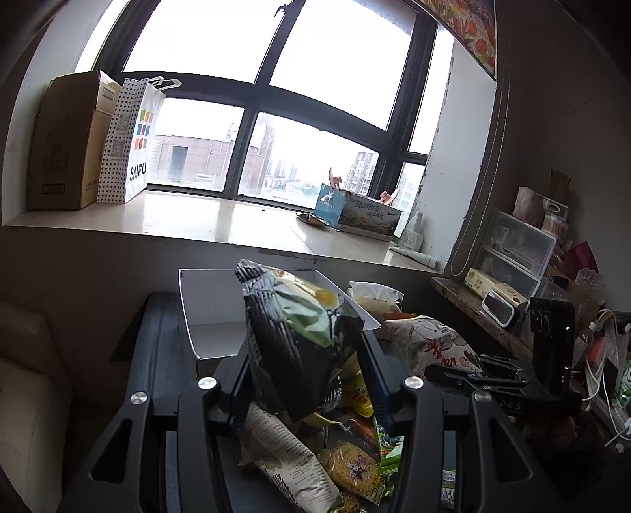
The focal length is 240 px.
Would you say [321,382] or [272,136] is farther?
[272,136]

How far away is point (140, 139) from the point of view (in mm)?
575

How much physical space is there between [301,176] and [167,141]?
0.644 m

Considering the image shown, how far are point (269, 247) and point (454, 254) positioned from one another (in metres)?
0.688

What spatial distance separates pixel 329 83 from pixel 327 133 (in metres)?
0.264

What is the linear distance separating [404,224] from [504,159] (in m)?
0.587

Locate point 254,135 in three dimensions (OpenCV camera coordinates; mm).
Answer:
(-246, -596, 904)

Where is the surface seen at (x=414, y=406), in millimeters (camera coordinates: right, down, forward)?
(34, 44, 66)

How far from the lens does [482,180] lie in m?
0.687

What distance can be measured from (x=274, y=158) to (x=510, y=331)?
1123mm

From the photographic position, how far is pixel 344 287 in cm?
67.1

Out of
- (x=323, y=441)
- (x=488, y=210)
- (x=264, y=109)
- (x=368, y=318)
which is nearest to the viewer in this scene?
(x=323, y=441)

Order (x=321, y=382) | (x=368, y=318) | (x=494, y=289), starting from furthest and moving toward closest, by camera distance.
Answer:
(x=494, y=289) > (x=368, y=318) > (x=321, y=382)

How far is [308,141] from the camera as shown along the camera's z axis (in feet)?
3.288

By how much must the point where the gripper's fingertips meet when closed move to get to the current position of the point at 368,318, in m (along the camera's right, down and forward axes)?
(0.098, 0.042, 0.273)

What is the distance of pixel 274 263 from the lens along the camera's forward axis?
0.561 m

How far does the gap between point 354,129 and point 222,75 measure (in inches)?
26.13

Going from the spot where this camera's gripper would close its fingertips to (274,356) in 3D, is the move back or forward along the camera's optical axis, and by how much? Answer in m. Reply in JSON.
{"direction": "back", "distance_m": 0.050}

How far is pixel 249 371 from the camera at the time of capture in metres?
0.087

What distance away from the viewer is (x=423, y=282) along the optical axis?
2.629ft

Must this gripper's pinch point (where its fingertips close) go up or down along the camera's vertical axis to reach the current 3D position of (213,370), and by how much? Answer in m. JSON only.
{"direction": "down", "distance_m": 0.069}

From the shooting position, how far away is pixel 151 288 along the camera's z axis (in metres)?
0.466

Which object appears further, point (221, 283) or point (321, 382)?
point (221, 283)

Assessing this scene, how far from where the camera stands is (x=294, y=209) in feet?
3.619

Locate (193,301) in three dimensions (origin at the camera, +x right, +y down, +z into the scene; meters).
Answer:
(-0.211, 0.050, 0.399)

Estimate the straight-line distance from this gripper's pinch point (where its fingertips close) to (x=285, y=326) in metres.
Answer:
0.051
